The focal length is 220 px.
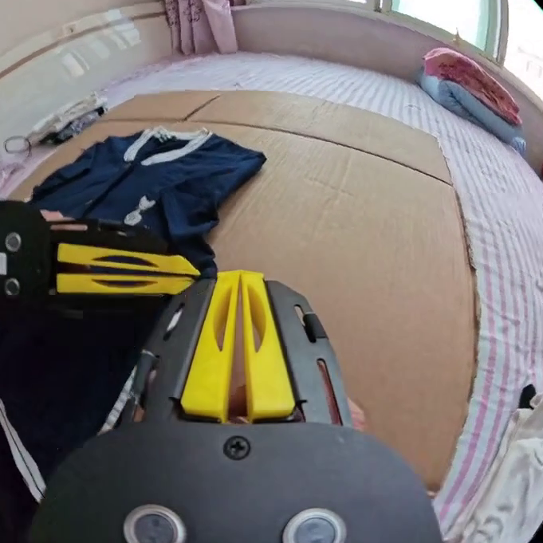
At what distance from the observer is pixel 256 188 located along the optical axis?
0.454 m

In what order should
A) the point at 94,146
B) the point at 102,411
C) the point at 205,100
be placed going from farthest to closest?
the point at 205,100 > the point at 94,146 > the point at 102,411

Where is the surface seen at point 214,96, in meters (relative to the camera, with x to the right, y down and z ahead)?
(-0.233, -0.814, 0.817)

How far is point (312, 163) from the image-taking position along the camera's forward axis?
19.95 inches

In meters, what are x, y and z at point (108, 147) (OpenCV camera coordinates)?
(-0.573, -0.462, 0.588)

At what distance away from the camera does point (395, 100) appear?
3.245 ft

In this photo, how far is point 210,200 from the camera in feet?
1.316

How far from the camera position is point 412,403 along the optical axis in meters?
0.240

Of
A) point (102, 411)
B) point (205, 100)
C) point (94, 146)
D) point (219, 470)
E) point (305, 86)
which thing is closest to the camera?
point (219, 470)

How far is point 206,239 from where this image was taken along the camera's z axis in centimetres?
38.0

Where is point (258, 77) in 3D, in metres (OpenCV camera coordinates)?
(-0.035, -1.232, 1.102)

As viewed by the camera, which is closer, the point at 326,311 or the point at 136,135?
the point at 326,311

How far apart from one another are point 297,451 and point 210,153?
61.2 cm

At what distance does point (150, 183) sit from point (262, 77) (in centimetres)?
123.0

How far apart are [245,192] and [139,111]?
93.9 centimetres

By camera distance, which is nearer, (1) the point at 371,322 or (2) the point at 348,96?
(1) the point at 371,322

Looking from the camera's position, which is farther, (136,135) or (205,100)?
(205,100)

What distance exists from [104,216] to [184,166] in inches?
9.14

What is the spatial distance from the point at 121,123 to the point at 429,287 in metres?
1.275

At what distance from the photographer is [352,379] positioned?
26.3 cm

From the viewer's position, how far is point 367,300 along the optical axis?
32.1 centimetres

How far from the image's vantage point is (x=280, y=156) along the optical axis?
0.524 m

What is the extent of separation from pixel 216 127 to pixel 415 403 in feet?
2.801
